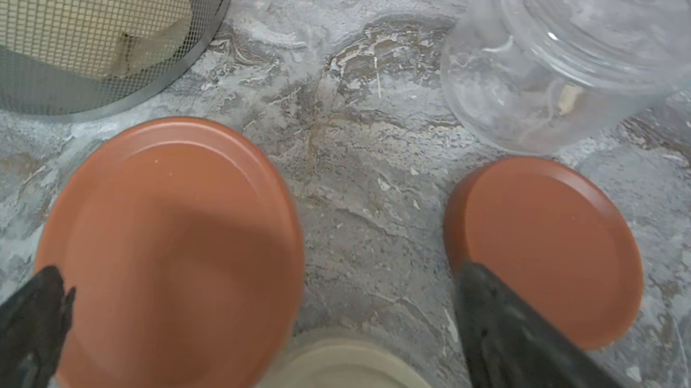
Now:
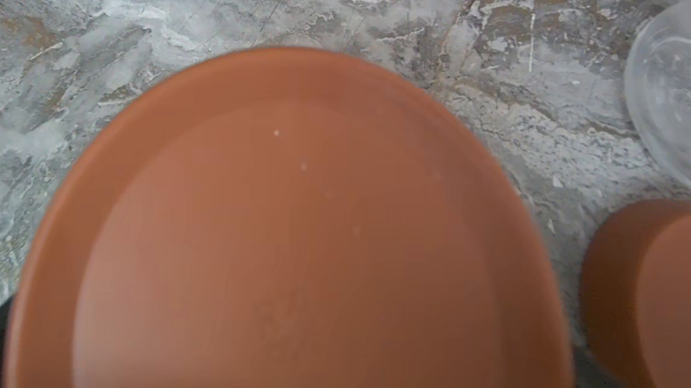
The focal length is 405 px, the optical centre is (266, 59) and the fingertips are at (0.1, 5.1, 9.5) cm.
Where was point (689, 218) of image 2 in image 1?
[493, 167]
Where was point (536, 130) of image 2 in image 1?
[392, 138]
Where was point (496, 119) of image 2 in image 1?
[362, 138]
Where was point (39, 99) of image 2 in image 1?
[32, 211]
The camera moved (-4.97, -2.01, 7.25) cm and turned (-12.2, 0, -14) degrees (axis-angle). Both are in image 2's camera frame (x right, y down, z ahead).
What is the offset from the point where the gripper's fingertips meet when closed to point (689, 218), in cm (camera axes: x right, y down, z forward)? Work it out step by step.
In image 1: (493, 167)
Lens distortion: small
With the camera's turn undone = (493, 167) rotated by (12.2, 0, 14) degrees = (461, 128)
Shift in x = 461 - 689 = -228 px
Pixels from centre = 461 - 266 = 195 px
Depth = (focal length · move right - pixels from centre · move ahead) / shift = (405 · (-4.97) - 195 · 7.25) / (-228) = (-2012.85 - 1413.75) / (-228) = -3426.6 / (-228) = 15.0 cm
Right of the camera ≈ 15.7 cm
Down from the camera ≈ 5.5 cm
From the fingertips = (right, down, depth) - fingertips = (15.7, 5.5, 15.0) - (0.1, 5.1, 9.5) = (15.6, 0.4, 5.5) cm
Between the fingers? no
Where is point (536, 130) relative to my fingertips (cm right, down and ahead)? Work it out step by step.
In image 1: (392, 138)
Lens distortion: small
With the camera's turn undone = (392, 138) rotated by (12.2, 0, 14) degrees = (377, 79)
Shift in x = 377 - 536 = -159 px
Pixels from centre = 377 - 266 = 111 px
Depth = (focal length · move right - pixels from centre · move ahead) / shift = (405 · (-4.97) - 111 · 7.25) / (-159) = (-2012.85 - 804.75) / (-159) = -2817.6 / (-159) = 17.7 cm
Right of the camera ≈ 11.9 cm
Down from the camera ≈ 2.9 cm
From the fingertips = (right, down, depth) - fingertips = (11.9, 2.9, 17.7) - (0.1, 5.1, 9.5) = (11.8, -2.2, 8.2) cm
Between the fingers? no
